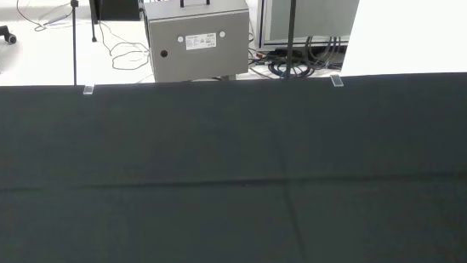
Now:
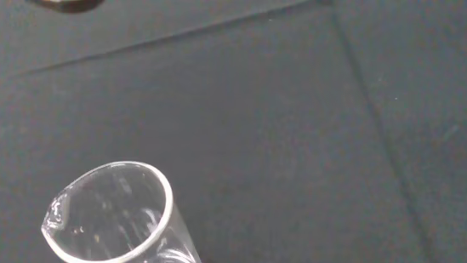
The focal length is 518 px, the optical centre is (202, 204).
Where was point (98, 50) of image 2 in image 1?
[134, 179]
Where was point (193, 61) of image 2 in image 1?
[199, 201]
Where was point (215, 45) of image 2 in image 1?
[213, 194]
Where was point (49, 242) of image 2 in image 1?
out of view
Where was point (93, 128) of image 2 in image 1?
[131, 233]
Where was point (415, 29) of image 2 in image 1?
[333, 212]
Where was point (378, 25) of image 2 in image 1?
[312, 204]
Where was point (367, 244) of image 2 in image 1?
out of view
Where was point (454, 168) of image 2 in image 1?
out of view
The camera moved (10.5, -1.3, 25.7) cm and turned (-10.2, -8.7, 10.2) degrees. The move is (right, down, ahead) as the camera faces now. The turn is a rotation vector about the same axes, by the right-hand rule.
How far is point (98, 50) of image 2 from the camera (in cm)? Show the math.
In image 1: (134, 179)
Lens distortion: small
Without the rotation = (134, 179) rotated by (10.2, 8.7, -10.2) degrees = (200, 91)
Parallax in x = 200 - 98 = 102 px
Pixels from centre = 200 - 202 = -2 px
Depth = (focal length · move right - pixels from centre · move ahead) / parallax = (518 · 10.5 - (-2) · 25.7) / 102 = (5439 - (-51.4)) / 102 = 5490.4 / 102 = 53.8 cm
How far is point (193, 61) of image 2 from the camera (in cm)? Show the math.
In image 1: (199, 201)
Lens distortion: small
Without the rotation = (199, 201) rotated by (10.2, 8.7, -10.2) degrees = (270, 101)
Parallax in x = 270 - 193 = 77 px
Pixels from centre = 270 - 202 = 68 px
Depth = (focal length · move right - pixels from centre · move ahead) / parallax = (518 · 10.5 - 68 · 25.7) / 77 = (5439 - 1747.6) / 77 = 3691.4 / 77 = 47.9 cm
